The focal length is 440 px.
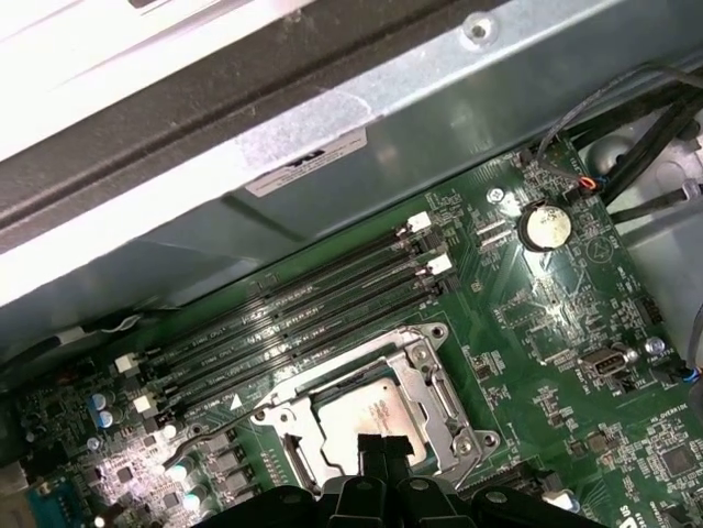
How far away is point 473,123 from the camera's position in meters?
0.14

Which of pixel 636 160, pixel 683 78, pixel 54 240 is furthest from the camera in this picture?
pixel 636 160

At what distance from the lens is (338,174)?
0.12m

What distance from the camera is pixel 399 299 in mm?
204

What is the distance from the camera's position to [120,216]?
0.06 meters

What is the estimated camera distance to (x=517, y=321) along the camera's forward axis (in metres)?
0.20

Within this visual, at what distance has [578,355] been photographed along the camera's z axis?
0.20 meters

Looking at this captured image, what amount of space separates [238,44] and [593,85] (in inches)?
6.04

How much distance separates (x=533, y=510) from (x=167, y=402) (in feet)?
0.55

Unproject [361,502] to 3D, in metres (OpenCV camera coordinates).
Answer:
(0.002, 0.054, 0.100)

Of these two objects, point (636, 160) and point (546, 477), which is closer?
point (546, 477)

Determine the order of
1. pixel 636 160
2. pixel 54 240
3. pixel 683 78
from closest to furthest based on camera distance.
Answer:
pixel 54 240
pixel 683 78
pixel 636 160

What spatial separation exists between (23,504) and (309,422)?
13.8 cm

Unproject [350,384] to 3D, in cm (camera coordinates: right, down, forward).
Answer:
(0.0, 5.3, 20.3)

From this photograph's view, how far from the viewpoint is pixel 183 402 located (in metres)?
0.21

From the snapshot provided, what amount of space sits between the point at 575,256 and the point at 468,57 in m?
0.17

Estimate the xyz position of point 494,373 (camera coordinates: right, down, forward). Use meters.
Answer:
(0.067, 0.048, 0.203)

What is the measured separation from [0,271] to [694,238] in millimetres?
268

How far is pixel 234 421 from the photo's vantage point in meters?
0.18

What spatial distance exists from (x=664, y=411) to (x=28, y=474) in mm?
290

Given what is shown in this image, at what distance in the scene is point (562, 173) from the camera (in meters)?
0.20

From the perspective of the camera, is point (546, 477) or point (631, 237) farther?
point (631, 237)
